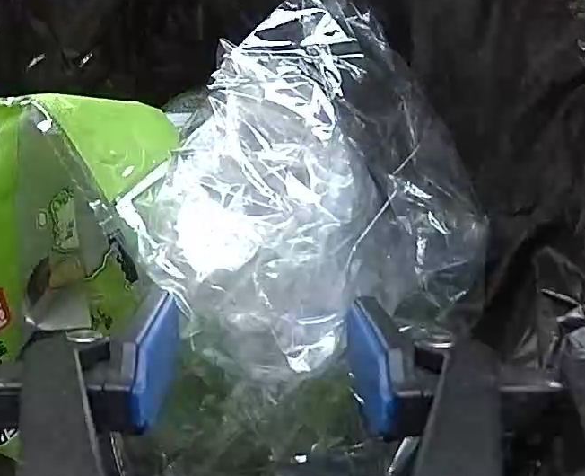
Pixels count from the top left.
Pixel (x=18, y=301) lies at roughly 20.2 centimetres from the camera.
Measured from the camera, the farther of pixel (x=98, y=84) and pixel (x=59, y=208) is pixel (x=98, y=84).
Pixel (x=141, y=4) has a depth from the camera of 29.2 centimetres.
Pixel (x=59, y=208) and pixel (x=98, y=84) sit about 14.3 centimetres from each other.
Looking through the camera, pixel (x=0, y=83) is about 25.5 centimetres away.
